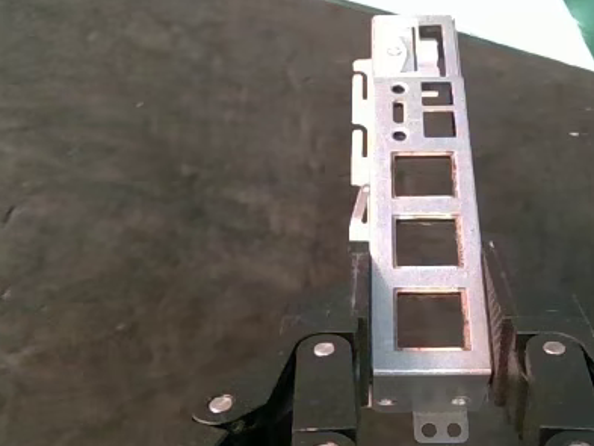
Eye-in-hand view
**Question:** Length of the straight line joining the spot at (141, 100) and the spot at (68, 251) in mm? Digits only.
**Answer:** 59

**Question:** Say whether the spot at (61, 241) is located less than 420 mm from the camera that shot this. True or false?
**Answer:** True

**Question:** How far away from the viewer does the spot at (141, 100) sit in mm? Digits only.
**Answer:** 218

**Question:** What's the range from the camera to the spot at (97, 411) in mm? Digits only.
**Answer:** 164

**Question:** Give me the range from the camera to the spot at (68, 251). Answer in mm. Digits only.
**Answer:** 184

